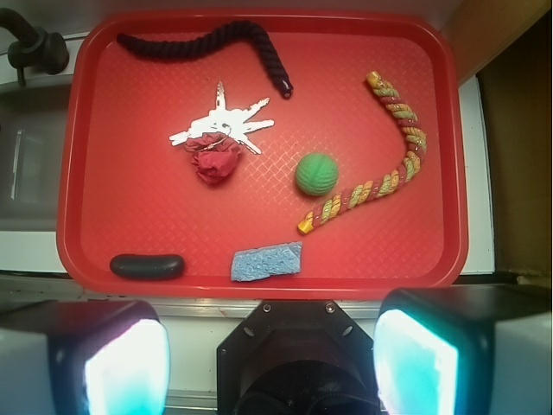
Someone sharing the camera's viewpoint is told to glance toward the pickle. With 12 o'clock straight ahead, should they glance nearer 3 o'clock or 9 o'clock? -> 9 o'clock
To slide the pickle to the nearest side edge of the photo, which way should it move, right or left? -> left
